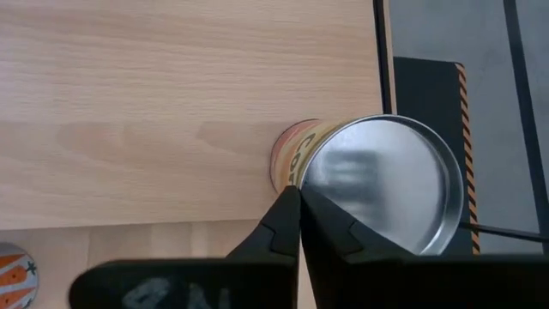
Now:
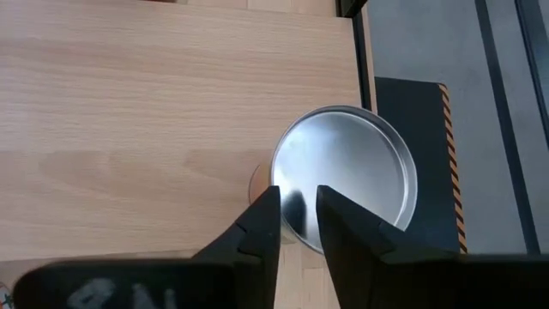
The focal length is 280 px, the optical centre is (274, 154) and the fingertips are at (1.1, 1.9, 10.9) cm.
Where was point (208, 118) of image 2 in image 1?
[222, 89]
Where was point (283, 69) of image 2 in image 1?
[299, 38]
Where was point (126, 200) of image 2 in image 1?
[141, 172]
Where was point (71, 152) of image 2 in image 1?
[85, 123]
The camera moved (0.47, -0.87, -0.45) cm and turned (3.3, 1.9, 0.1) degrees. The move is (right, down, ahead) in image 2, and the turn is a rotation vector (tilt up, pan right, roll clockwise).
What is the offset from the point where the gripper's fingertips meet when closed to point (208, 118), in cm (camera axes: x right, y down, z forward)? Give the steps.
Match in image 1: (222, 89)
Lens distortion: small
Without the rotation = (222, 89) rotated by (-3.3, -1.9, -0.1) degrees = (213, 106)
Shift in y = 106 - 118 = -12 px
Pixels from centre = 106 - 154 = -48 px
Depth = (focal length · move down - pixels from centre · move ahead) / shift = (280 · (-0.87) - (-48) · (-0.45)) / (-12) = (-243.6 - 21.6) / (-12) = -265.2 / (-12) = 22.1 cm
Right of the camera = (x - centre x) · depth / focal length = (208 - 274) · 22.1 / 280 = -5.2 cm
Down from the camera = (y - centre y) · depth / focal length = (118 - 154) · 22.1 / 280 = -2.8 cm
Offset = (right, down, depth) - fingertips = (-5.2, -2.8, 22.1) - (1.1, 1.9, 10.9) = (-6.3, -4.7, 11.2) cm
Is that point where the fingertips would close? no
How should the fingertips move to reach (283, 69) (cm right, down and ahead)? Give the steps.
Match in image 1: (299, 38)
Lens distortion: small
Without the rotation = (299, 38) rotated by (-3.3, -1.9, -0.1) degrees = (289, 57)
Shift in y = 57 - 69 = -12 px
Pixels from centre = 57 - 154 = -97 px
Depth = (focal length · move down - pixels from centre · move ahead) / shift = (280 · (-0.87) - (-97) · (-0.45)) / (-12) = (-243.6 - 43.65) / (-12) = -287.25 / (-12) = 23.9 cm
Right of the camera = (x - centre x) · depth / focal length = (283 - 274) · 23.9 / 280 = 0.8 cm
Down from the camera = (y - centre y) · depth / focal length = (69 - 154) · 23.9 / 280 = -7.3 cm
Offset = (right, down, depth) - fingertips = (0.8, -7.3, 23.9) - (1.1, 1.9, 10.9) = (-0.3, -9.2, 13.0) cm
Is that point where the fingertips would close? no
